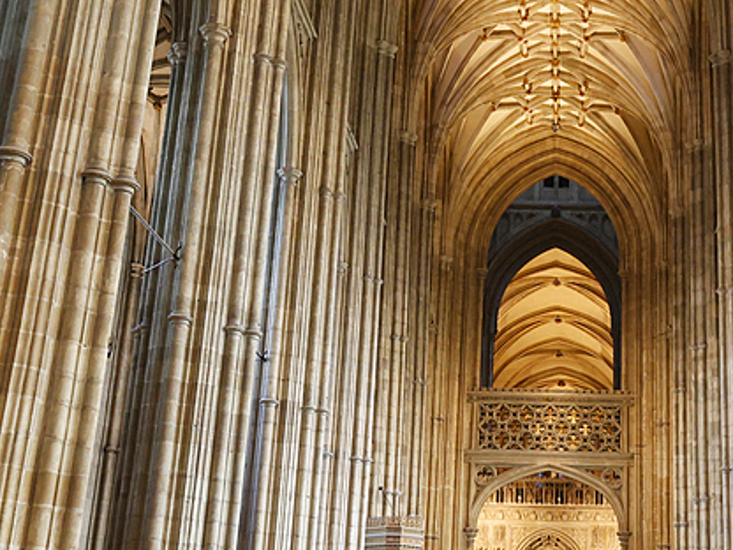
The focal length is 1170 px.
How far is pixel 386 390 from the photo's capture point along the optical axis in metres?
31.0

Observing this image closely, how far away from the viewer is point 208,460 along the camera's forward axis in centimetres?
1518

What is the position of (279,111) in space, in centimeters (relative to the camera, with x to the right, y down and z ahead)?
(-124, -239, 1731)

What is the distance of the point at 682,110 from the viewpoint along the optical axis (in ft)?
109

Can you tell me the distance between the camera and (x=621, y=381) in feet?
137

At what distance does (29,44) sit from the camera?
1047cm

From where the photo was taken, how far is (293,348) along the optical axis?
20.1m

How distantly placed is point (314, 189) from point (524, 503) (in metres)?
30.4

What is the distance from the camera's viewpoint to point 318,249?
21960 mm

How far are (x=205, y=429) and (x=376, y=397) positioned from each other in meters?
14.7

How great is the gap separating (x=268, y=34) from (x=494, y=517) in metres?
35.2

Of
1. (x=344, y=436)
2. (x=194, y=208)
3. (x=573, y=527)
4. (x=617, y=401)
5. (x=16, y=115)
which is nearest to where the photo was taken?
(x=16, y=115)

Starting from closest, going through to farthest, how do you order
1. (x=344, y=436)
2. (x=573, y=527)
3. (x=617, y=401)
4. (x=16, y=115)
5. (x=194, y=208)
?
(x=16, y=115)
(x=194, y=208)
(x=344, y=436)
(x=617, y=401)
(x=573, y=527)

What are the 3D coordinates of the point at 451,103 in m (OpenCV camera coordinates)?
(2.80, -5.62, 38.03)

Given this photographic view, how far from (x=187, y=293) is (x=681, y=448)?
71.6 ft

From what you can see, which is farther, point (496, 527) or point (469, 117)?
point (496, 527)

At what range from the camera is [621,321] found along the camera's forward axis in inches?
1704

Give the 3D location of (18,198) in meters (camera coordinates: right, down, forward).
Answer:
(-2.83, -0.65, 10.18)

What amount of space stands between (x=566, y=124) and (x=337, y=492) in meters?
21.8

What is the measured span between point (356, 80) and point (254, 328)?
10459 millimetres

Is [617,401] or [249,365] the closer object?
[249,365]

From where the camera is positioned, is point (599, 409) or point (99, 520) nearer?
point (99, 520)

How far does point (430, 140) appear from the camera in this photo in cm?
3728
